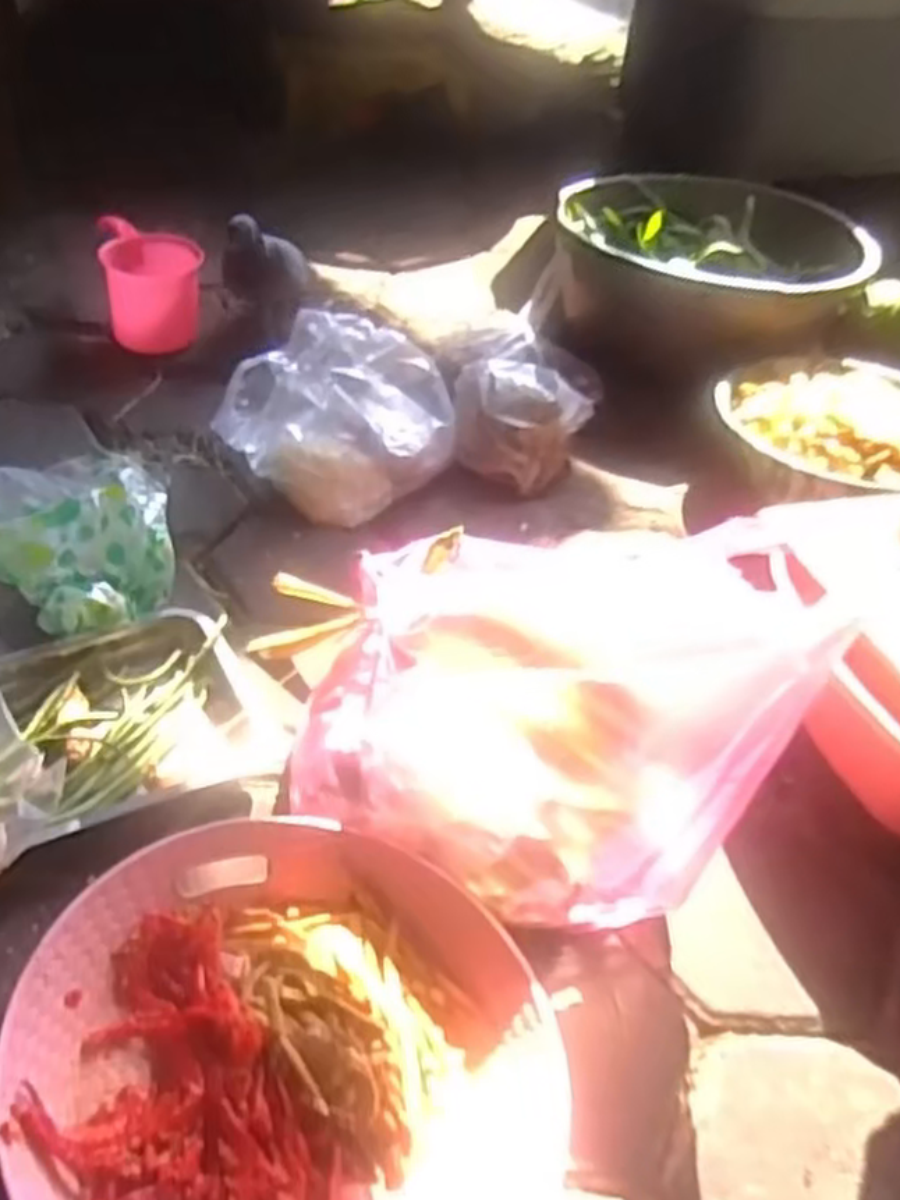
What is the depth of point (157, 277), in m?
1.31
